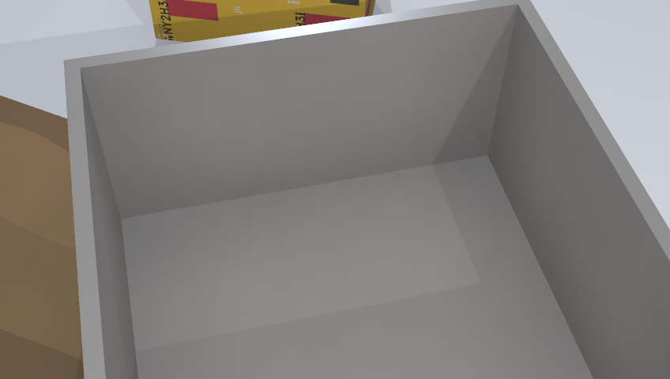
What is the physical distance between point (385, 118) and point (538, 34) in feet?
0.199

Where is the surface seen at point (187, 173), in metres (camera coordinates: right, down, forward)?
(-0.050, -0.005, 0.306)

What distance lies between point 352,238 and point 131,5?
0.534 feet

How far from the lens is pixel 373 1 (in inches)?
15.34

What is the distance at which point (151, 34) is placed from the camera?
0.386m

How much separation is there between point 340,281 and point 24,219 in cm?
11.5

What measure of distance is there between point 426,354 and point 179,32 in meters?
0.178

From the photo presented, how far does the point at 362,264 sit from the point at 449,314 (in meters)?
0.034

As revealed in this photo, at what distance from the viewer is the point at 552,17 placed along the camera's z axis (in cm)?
39.5

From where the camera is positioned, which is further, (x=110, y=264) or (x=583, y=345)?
(x=583, y=345)

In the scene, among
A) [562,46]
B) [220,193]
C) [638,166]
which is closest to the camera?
[220,193]

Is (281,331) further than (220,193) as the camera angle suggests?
No

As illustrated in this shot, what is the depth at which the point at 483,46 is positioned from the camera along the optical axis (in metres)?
0.295

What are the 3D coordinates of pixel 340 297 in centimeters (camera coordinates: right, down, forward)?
(0.2, 3.5, 29.5)

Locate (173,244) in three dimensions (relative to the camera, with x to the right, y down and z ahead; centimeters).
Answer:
(-5.5, 1.9, 30.8)

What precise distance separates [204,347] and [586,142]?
5.15 inches

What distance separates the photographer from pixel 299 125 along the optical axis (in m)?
0.302

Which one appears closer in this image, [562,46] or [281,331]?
[281,331]

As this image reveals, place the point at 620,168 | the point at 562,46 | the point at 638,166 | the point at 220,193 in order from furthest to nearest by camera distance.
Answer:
the point at 562,46 > the point at 638,166 > the point at 220,193 > the point at 620,168

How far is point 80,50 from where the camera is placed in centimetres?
37.9

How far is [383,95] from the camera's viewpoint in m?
0.301

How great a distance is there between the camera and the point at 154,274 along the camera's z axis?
0.300 metres

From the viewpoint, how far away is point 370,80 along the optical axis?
294mm
